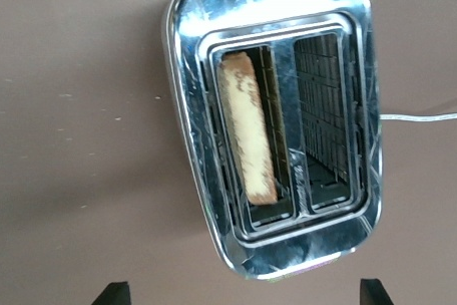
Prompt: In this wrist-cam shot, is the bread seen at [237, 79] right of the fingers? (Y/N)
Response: N

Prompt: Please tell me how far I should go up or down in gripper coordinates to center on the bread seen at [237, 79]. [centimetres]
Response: Go 9.4 cm up.

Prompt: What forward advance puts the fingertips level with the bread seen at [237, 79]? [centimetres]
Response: It's 13.2 cm.

